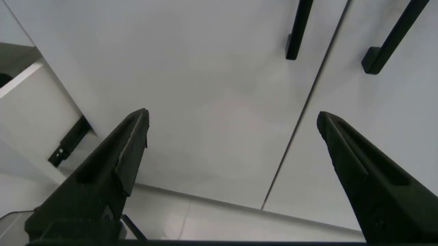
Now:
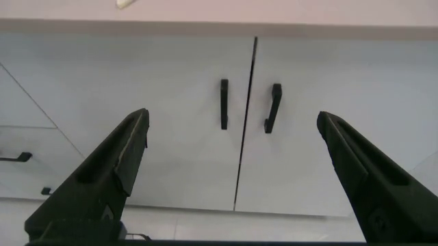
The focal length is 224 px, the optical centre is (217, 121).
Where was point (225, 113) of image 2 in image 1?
[302, 24]
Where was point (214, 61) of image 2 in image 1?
out of view
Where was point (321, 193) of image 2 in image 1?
hidden
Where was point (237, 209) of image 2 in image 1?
[265, 209]
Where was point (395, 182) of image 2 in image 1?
on the gripper
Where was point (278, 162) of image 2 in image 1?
hidden
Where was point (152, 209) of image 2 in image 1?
[159, 192]
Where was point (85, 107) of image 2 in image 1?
[76, 2]
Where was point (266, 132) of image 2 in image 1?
[361, 75]
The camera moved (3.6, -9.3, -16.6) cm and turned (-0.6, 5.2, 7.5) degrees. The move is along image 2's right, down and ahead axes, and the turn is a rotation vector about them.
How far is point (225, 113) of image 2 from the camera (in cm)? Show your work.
In image 1: (302, 24)
Lens distortion: small
Corrected for the turn = (302, 24) rotated by (0.6, -5.2, -7.5) degrees = (267, 15)
Shift in y = 15 - 113 = -98 px
Pixels from centre = 15 - 121 = -106 px
Depth = (focal length * move down - pixels from centre * move ahead) / shift = (224 * (-9.3) - (-106) * (-16.6)) / (-98) = (-2083.2 - 1759.6) / (-98) = -3842.8 / (-98) = 39.2 cm
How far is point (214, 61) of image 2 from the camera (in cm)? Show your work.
In image 1: out of view, so can't triangulate
Estimated depth ≈ 32.8 cm
